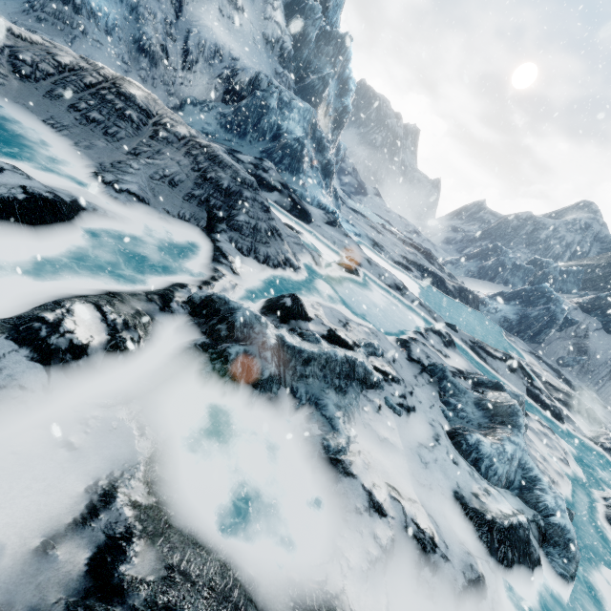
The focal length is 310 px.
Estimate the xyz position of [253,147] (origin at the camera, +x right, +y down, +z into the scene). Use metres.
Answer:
(-3.45, -10.47, 20.25)

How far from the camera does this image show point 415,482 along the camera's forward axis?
16.5ft

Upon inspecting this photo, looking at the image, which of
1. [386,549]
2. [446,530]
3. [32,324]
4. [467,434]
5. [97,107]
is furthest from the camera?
[97,107]

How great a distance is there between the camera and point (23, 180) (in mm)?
4773

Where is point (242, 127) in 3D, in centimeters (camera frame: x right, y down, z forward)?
(-411, -1171, 2009)

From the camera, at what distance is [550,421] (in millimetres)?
13711

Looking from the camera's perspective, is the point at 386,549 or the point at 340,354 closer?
the point at 386,549

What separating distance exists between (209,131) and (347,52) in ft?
86.0

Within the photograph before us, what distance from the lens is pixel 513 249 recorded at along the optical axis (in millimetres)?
79312

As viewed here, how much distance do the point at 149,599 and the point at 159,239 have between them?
6143 millimetres

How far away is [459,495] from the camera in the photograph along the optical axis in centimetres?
527

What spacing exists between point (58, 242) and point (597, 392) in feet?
131

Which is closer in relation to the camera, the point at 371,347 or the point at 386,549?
the point at 386,549

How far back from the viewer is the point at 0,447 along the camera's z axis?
263cm

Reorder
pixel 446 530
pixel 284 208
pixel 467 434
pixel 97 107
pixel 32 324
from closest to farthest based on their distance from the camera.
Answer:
pixel 32 324 < pixel 446 530 < pixel 467 434 < pixel 97 107 < pixel 284 208

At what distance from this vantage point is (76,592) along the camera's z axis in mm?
2014

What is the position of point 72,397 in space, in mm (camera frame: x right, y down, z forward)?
(-2483, 980, 3250)

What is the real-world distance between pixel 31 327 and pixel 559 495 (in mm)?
9049

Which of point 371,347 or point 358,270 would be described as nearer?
point 371,347

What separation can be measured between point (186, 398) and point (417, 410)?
202 inches

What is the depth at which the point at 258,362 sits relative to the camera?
4695mm

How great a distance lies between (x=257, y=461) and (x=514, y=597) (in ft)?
14.5

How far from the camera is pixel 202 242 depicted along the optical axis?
750cm
